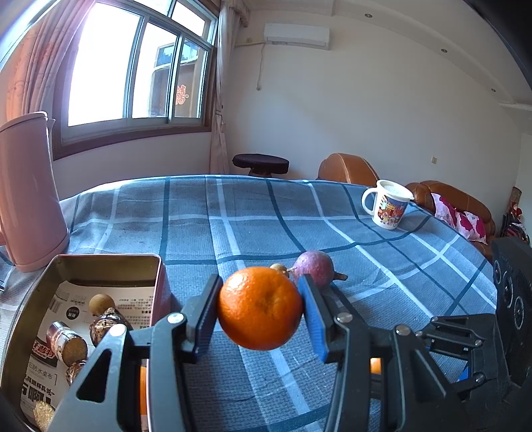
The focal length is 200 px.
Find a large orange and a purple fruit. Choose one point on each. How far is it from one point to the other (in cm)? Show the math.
Large orange: at (259, 305), depth: about 8.9 cm
Purple fruit: at (315, 263), depth: about 20.5 cm
Gap across the image: about 5.8 cm
Depth gap = 20.5 - 8.9 = 11.6 cm
Distance = sqrt(gap across the image^2 + depth gap^2) = sqrt(5.8^2 + 11.6^2) = 13.0 cm
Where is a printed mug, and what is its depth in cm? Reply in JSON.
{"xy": [392, 197], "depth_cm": 38.0}
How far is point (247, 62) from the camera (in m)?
1.91
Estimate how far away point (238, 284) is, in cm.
9.6
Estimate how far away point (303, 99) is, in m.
2.03
